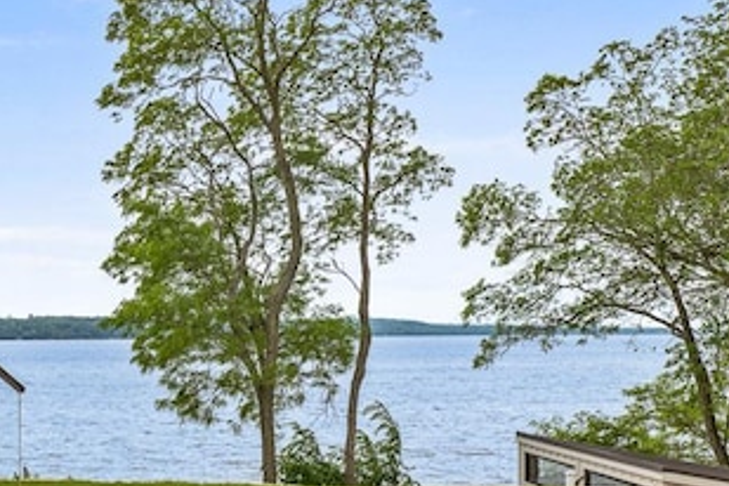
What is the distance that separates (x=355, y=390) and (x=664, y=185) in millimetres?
4158

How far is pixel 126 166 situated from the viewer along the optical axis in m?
14.9

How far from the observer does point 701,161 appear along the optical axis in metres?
13.4

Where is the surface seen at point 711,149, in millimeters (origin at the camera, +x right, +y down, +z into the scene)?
(3591, -972, 13432)

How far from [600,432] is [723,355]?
259cm

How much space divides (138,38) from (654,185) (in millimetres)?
5978

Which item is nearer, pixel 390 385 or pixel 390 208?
pixel 390 208

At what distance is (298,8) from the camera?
1439 centimetres

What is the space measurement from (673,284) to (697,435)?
2788 mm

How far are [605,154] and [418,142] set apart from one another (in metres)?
2.19

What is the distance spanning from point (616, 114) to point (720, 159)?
229 cm

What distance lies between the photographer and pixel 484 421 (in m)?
32.6

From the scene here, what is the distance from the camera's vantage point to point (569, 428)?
17.9 metres

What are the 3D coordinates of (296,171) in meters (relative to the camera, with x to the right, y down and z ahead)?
(-0.83, -0.87, 15.01)

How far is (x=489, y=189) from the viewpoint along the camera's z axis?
15104mm

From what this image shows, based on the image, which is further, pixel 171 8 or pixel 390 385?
pixel 390 385

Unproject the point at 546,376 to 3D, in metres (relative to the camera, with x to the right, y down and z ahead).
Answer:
(8.00, 5.93, 56.29)

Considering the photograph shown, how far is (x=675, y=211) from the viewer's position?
13952 millimetres

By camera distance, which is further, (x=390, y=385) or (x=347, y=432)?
(x=390, y=385)

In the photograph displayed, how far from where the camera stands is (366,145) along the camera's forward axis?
49.3ft

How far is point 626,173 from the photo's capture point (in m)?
14.2
